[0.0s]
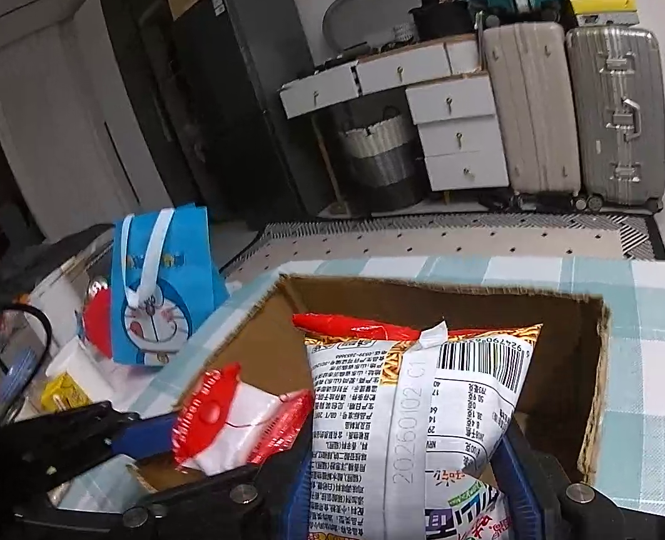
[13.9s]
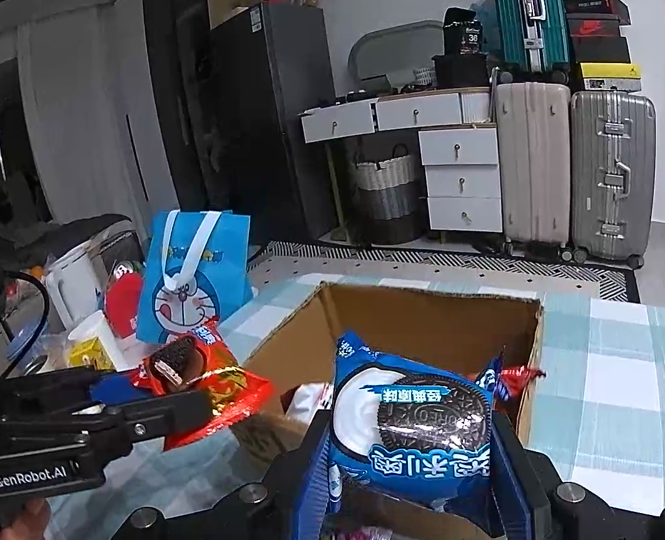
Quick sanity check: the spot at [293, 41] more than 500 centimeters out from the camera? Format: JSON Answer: {"estimate": false}
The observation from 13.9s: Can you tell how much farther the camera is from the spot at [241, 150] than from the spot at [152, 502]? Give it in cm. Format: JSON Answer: {"estimate_cm": 254.8}
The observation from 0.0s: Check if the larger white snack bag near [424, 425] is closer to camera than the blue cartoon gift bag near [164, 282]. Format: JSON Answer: {"estimate": true}
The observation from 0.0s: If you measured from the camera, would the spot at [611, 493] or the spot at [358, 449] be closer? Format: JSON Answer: {"estimate": "spot at [358, 449]"}
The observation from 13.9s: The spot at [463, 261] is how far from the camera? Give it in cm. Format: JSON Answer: {"estimate_cm": 204.6}
